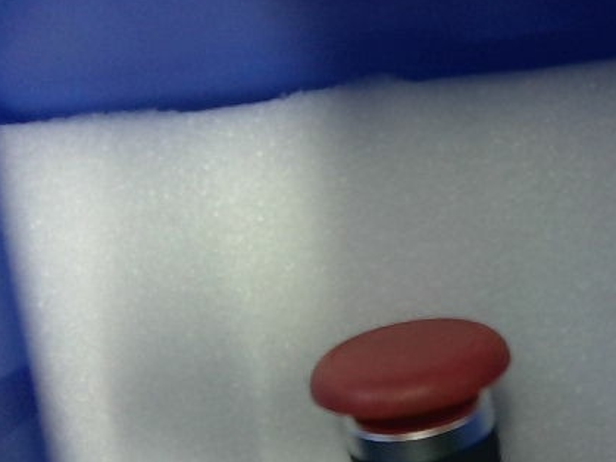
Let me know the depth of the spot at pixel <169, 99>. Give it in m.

It's 0.150 meters away.

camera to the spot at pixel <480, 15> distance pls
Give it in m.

Maybe 0.129 meters.

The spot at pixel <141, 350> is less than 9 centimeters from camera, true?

No.

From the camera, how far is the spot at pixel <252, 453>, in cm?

The spot at pixel <252, 453> sits about 15.5 centimeters away.

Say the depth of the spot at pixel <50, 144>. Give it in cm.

The depth is 15.3 centimeters.

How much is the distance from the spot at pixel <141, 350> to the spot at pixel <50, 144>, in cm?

Just about 4.9 centimeters.

